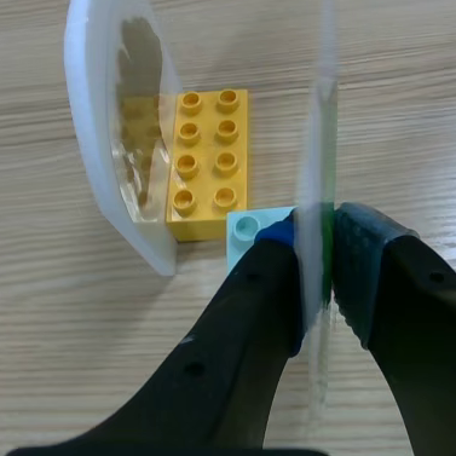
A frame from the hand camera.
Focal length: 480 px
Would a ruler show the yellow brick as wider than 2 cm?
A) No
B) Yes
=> B) Yes
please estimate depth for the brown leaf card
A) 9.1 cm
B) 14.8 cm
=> B) 14.8 cm
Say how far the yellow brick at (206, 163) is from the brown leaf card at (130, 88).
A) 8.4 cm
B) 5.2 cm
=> B) 5.2 cm
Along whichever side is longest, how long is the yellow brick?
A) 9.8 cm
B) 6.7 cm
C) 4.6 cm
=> B) 6.7 cm
